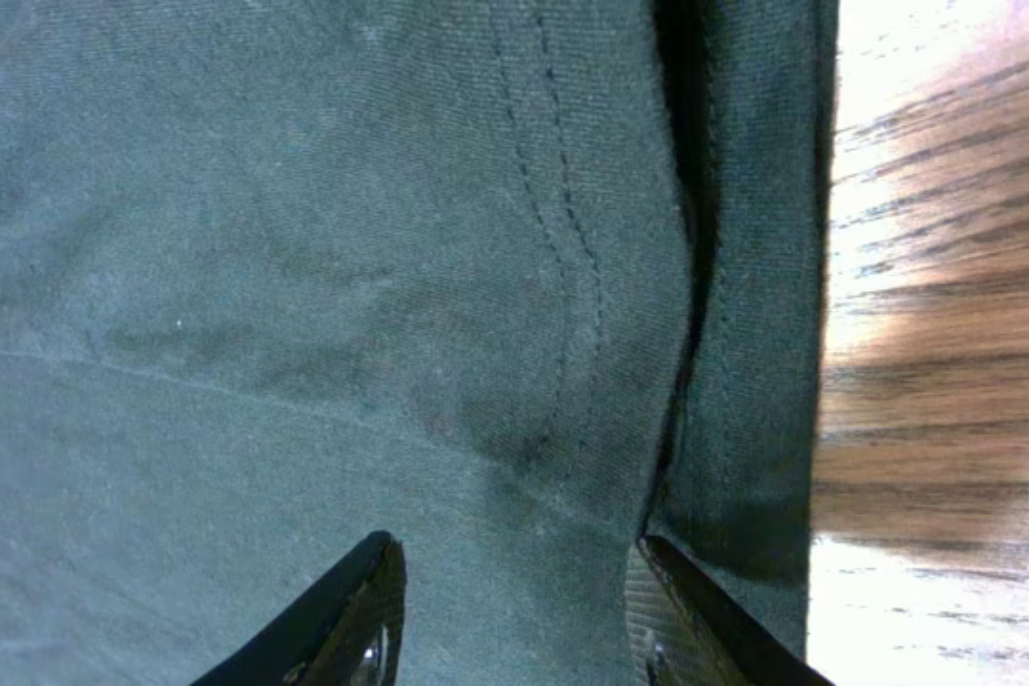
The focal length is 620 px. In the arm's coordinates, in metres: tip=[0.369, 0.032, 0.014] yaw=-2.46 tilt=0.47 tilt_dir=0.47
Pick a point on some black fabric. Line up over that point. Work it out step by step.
Black fabric: at (300, 256)
Where the gripper would land: (565, 496)
Error right in the image ≈ -0.061 m
Error up in the image ≈ 0.039 m
Image right, in the arm's axes = (cos(yaw), sin(yaw)) = (cos(-2.46), sin(-2.46)) = (-0.777, -0.630)
Image up, in the arm's axes = (-sin(yaw), cos(yaw)) = (0.630, -0.777)
Move = error right · image right + error up · image up = -0.061 · (-0.777, -0.630) + 0.039 · (0.630, -0.777) = (0.072, 0.008) m
New position = tip + move = (0.369, 0.032) + (0.072, 0.008) = (0.441, 0.040) m
Distance to move = √(0.072² + 0.008²) = 0.072 m
Lined up to begin with (within 0.02 m)? 0.072 ≥ 0.02, so no
